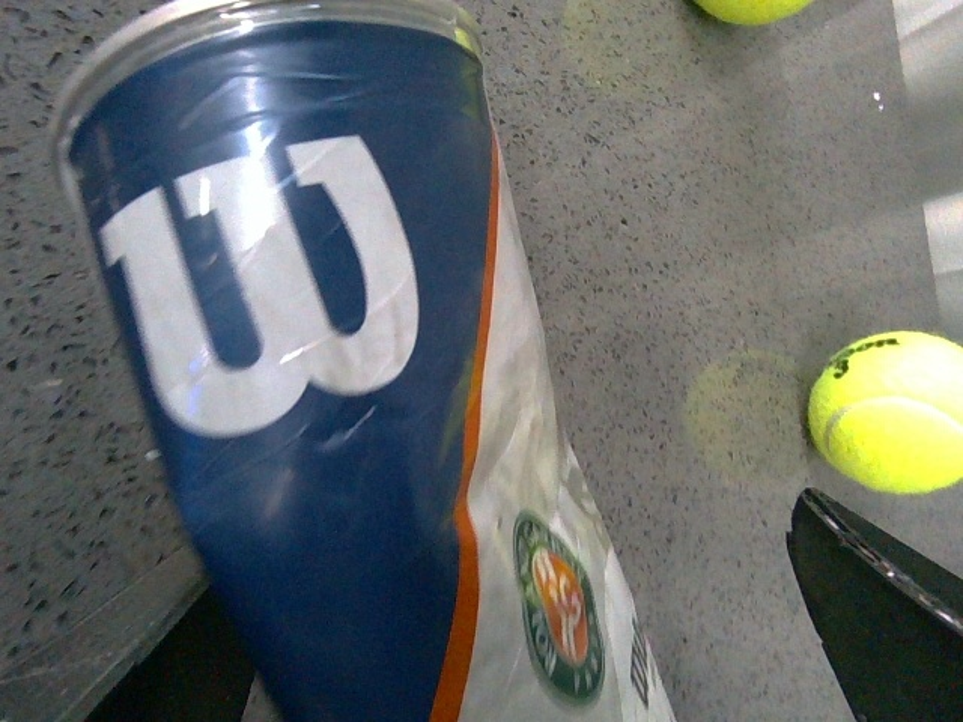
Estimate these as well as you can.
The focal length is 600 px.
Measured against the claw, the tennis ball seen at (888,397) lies right.
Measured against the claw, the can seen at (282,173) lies left.
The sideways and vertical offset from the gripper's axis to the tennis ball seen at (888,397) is 5.9in to the right and 2.2in down.
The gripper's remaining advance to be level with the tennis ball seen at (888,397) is 4.7in.
